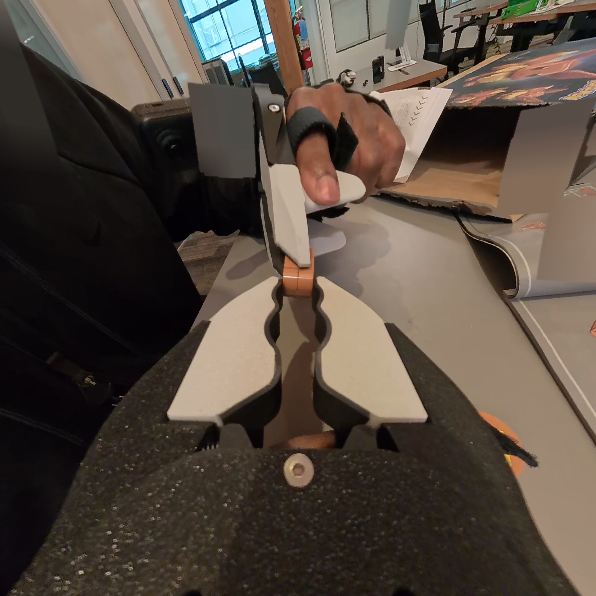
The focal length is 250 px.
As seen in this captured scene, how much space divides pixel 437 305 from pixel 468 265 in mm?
59

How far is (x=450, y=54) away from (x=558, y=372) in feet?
14.891

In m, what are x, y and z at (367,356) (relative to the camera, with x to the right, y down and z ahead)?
(0.022, 0.019, 0.081)

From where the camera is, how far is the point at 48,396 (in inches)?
6.41

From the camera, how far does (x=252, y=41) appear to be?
425.8cm

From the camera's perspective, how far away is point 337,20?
465.8cm

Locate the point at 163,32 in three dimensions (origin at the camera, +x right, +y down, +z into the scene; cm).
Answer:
(-145.2, -287.0, 269.9)

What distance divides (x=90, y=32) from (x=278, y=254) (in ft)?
10.210

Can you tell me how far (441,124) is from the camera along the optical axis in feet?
1.358

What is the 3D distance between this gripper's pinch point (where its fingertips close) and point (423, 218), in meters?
0.238

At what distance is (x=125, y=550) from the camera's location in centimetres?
4.0

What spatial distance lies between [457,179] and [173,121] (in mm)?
342

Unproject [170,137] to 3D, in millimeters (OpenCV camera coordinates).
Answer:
(-93, -117, 182)

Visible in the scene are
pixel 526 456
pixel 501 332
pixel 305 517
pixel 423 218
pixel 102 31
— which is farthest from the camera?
pixel 102 31

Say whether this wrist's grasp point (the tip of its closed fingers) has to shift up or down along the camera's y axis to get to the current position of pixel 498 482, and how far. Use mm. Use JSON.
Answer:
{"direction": "down", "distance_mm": 48}

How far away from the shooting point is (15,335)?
0.506ft

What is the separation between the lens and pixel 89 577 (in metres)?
0.037

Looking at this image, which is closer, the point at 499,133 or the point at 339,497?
the point at 339,497

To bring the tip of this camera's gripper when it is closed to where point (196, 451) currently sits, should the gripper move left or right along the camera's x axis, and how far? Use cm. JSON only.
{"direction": "left", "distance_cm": 2.2}

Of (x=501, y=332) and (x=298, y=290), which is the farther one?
(x=501, y=332)

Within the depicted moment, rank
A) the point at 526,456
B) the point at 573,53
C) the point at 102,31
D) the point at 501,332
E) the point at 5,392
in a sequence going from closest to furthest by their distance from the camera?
the point at 526,456, the point at 5,392, the point at 501,332, the point at 573,53, the point at 102,31

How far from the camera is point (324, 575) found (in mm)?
38

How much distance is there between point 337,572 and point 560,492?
0.153m

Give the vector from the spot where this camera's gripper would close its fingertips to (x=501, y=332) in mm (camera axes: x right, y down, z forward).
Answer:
(148, 34, 37)

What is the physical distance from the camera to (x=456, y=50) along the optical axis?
303.2cm

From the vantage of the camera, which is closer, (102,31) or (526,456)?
(526,456)

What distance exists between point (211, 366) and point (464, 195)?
35.6 centimetres
